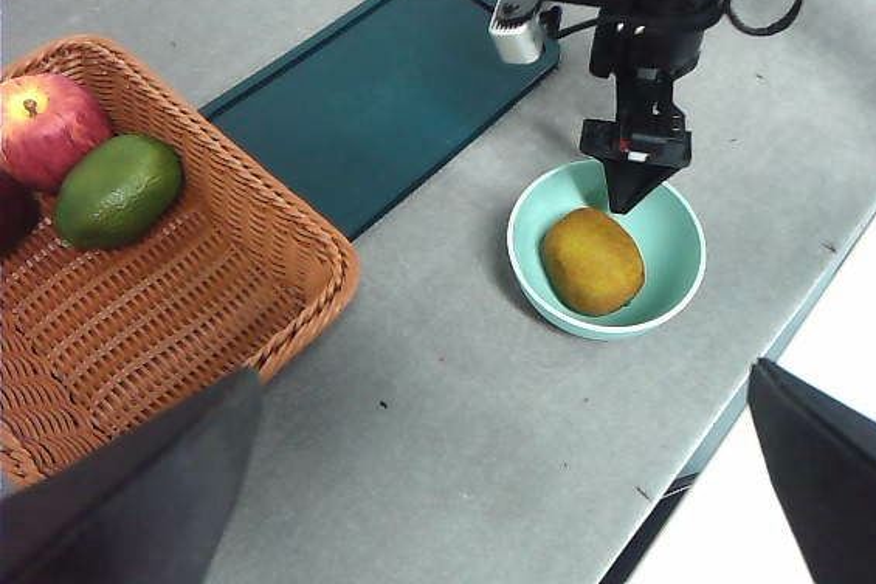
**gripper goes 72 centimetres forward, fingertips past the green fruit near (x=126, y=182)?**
yep

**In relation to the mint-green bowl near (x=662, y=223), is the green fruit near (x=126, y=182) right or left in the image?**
left

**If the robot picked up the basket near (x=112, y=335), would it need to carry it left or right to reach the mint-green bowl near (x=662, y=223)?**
right

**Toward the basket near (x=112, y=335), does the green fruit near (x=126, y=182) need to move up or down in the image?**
down

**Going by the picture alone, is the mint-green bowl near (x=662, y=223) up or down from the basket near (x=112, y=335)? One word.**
up

